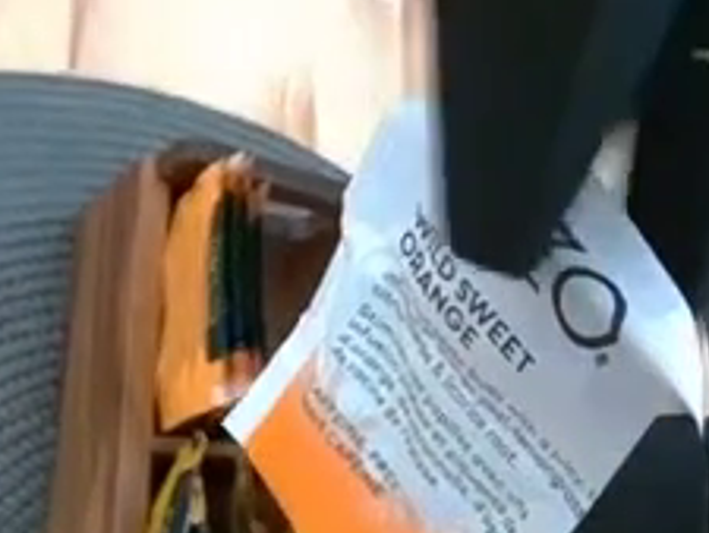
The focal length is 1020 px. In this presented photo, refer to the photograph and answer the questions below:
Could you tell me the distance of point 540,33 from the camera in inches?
3.73

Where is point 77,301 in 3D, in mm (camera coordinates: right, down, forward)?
(-78, 10, 328)

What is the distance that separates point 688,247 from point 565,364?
0.065 ft

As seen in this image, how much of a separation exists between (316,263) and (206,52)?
102 mm

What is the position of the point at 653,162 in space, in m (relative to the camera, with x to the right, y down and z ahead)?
(0.036, -0.013, 0.121)

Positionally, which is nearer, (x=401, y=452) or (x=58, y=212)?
(x=401, y=452)

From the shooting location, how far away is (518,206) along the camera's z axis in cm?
9.8

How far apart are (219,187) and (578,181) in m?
0.196

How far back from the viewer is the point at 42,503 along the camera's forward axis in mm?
313

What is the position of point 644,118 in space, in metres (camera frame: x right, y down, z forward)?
(0.036, -0.019, 0.124)

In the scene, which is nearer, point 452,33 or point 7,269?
point 452,33

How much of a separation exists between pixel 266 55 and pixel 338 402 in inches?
11.37

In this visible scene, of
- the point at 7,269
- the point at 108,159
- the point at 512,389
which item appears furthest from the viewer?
the point at 108,159

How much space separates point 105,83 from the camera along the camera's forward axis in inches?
14.49

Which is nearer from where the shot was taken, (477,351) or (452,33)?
(452,33)

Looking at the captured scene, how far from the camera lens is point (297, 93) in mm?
417

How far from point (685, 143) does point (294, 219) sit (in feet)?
0.708

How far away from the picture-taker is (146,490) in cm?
27.5

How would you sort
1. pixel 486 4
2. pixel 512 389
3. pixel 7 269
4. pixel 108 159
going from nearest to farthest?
pixel 486 4 < pixel 512 389 < pixel 7 269 < pixel 108 159

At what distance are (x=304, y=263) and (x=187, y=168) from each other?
0.060 meters

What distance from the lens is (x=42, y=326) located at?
0.329 meters

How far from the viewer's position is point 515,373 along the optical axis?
0.403 feet

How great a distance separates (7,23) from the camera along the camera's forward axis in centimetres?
35.7
